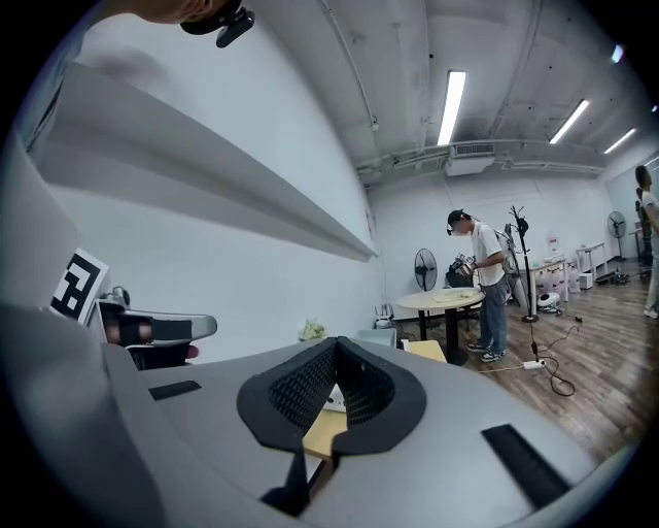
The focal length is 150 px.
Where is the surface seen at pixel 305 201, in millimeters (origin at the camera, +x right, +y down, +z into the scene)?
(-134, -273, 661)

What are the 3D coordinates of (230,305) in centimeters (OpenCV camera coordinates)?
(-31.3, 12.7, 40.5)

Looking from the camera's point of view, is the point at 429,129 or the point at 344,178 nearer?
the point at 344,178

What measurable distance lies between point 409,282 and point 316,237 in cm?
250.3

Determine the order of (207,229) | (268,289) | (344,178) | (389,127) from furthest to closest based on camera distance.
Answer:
(389,127)
(344,178)
(268,289)
(207,229)

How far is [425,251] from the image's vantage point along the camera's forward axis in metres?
2.552

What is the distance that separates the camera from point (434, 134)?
1.945 meters

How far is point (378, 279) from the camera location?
2.990 metres

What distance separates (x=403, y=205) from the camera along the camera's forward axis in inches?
117.88

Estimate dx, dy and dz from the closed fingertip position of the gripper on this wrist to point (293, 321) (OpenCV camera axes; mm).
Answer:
(-179, 209, 558)

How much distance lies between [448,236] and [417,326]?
181.0 cm

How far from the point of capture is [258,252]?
54.8cm

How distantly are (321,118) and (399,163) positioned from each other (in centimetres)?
162.0

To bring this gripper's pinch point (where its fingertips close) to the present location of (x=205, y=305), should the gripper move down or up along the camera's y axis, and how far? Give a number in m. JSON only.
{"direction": "down", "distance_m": 0.060}

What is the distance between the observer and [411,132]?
1880mm

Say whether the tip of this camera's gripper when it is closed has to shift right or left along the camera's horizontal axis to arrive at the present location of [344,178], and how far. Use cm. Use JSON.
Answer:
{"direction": "right", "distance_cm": 9.7}

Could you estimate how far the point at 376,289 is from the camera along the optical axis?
271.0 centimetres

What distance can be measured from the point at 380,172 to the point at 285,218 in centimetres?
275.8

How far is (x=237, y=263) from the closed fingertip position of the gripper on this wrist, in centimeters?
46.7

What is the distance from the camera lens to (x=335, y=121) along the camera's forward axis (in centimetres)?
156.9

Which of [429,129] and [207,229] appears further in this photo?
[429,129]

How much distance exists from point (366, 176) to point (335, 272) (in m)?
2.452

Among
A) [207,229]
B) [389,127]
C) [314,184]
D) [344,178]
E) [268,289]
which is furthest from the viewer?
[389,127]

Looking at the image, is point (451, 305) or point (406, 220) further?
point (406, 220)

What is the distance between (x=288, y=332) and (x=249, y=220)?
0.477m

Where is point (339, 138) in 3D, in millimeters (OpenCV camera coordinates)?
(50, -1589, 1689)

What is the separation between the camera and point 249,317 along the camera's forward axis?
46.1 centimetres
